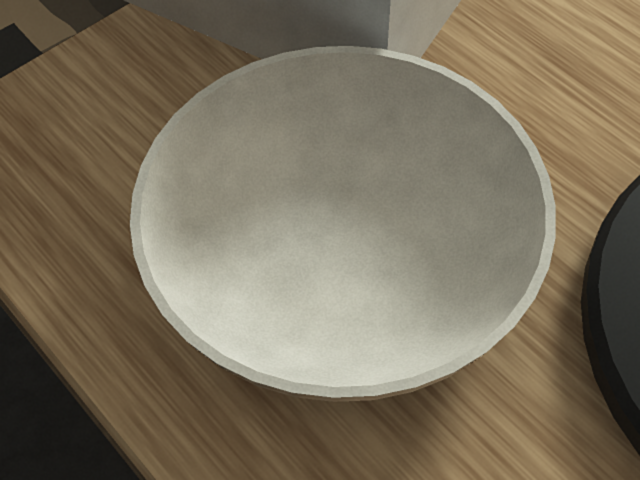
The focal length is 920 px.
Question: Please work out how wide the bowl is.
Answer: roughly 4.9 inches

